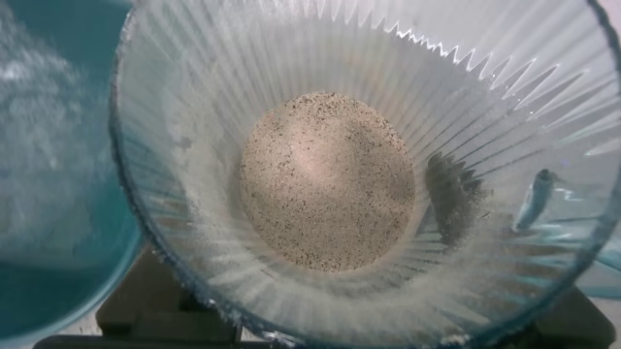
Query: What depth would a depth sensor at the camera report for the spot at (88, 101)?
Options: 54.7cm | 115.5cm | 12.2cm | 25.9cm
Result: 25.9cm
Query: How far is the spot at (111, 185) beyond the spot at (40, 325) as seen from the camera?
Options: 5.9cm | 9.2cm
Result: 9.2cm
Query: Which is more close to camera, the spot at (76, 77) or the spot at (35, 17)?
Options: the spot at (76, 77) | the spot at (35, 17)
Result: the spot at (35, 17)
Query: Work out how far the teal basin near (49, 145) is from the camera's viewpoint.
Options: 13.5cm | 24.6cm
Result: 24.6cm
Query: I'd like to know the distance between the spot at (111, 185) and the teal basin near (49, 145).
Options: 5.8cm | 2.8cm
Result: 5.8cm
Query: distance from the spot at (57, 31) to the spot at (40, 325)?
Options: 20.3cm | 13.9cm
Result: 20.3cm
